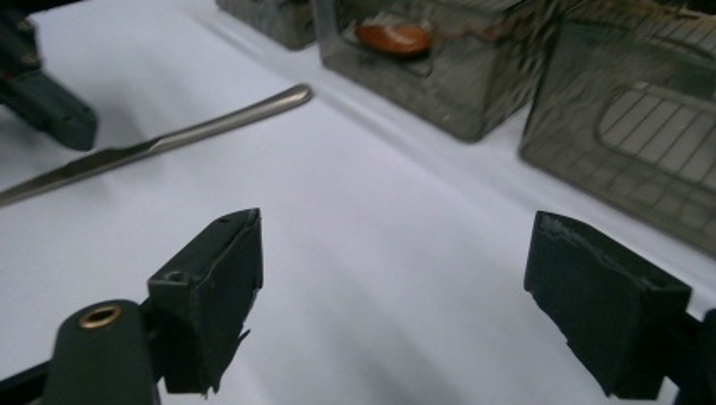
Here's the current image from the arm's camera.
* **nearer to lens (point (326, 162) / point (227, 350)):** point (227, 350)
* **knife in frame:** yes
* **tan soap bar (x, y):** no tan soap bar visible
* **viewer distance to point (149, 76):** 12 inches
